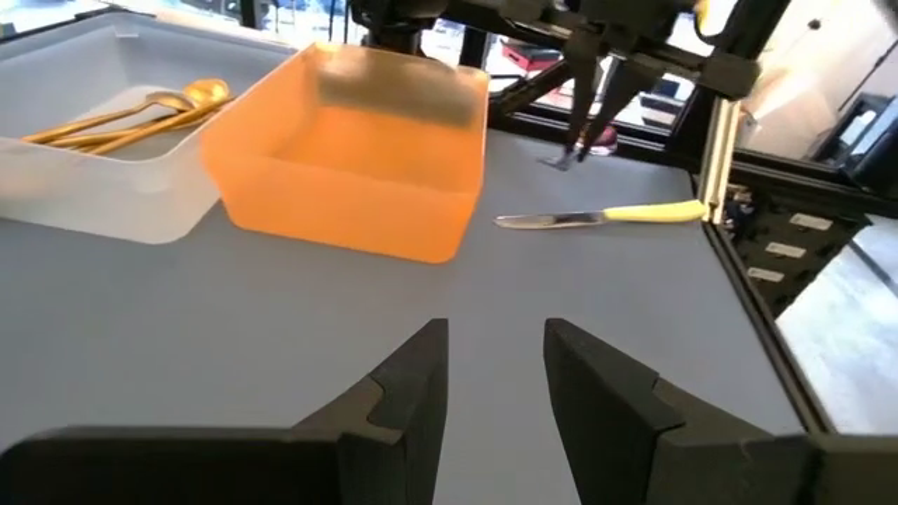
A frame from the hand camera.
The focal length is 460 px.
Query: lateral delta fingertips to the orange tray located at 351,155
No need to be exact.
Result: Left: 11 cm.
Query: Quick one: depth of the orange tray located at 351,155? No need to be exact.
Result: 43 cm.
